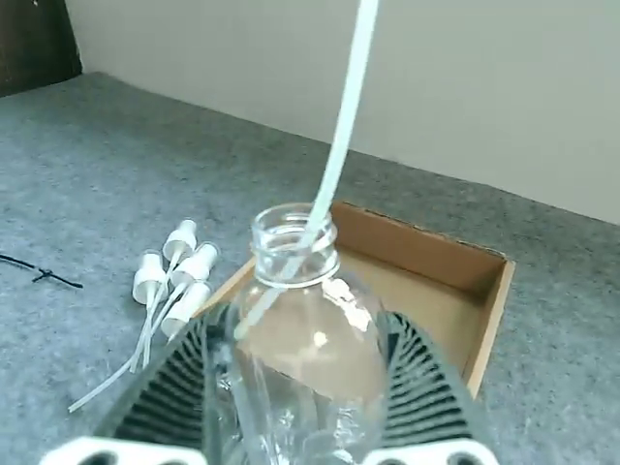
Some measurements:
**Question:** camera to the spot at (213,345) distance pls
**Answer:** 0.106 m.

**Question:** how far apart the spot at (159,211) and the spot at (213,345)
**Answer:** 0.313 m.

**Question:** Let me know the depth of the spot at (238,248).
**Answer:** 0.355 m.

